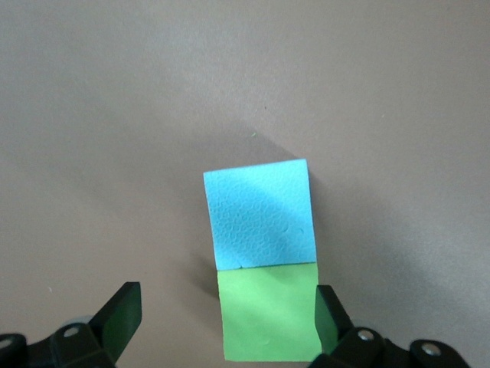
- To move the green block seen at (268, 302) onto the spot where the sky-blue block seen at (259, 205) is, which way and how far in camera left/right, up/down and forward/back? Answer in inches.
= 0.2 left, 2.3 up and 0.2 back
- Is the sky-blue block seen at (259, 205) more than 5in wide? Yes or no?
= no
